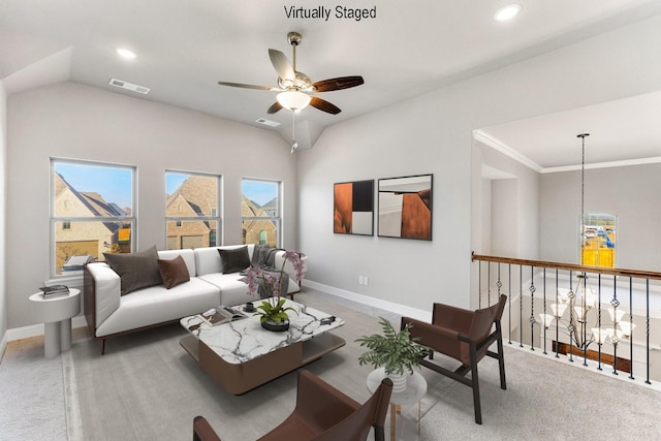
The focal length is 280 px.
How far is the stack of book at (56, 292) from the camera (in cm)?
283.3
